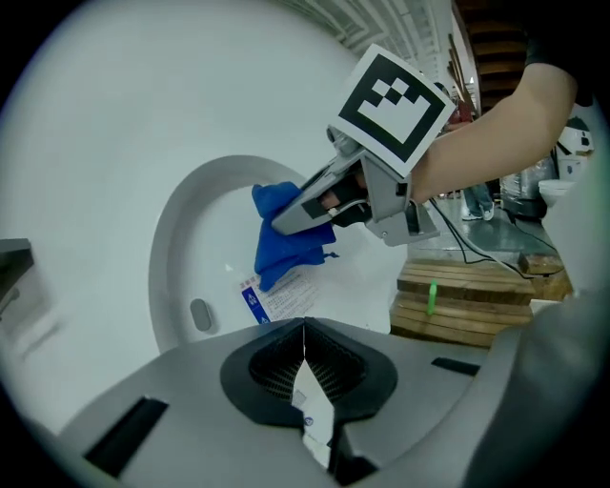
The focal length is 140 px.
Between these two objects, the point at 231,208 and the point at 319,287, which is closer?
the point at 231,208

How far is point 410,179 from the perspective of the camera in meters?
0.082

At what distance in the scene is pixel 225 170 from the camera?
0.651ft

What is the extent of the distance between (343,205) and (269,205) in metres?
0.078

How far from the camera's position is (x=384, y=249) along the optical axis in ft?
2.600

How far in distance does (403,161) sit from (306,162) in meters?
0.380

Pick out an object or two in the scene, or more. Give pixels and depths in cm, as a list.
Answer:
- printed label (287, 297): 23.9 cm

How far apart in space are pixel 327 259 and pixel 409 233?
198mm

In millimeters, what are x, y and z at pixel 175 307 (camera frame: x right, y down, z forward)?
(-153, 74, 131)

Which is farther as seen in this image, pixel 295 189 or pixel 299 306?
pixel 299 306

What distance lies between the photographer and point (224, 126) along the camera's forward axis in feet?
0.803

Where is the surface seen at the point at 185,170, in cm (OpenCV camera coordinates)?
(-22.3, -14.1, 20.8)

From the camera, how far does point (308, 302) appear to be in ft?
0.865

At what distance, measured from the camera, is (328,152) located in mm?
463

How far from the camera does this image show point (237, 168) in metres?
0.213

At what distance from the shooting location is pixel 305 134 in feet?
1.302

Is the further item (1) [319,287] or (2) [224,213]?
(1) [319,287]

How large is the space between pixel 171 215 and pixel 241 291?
0.451ft
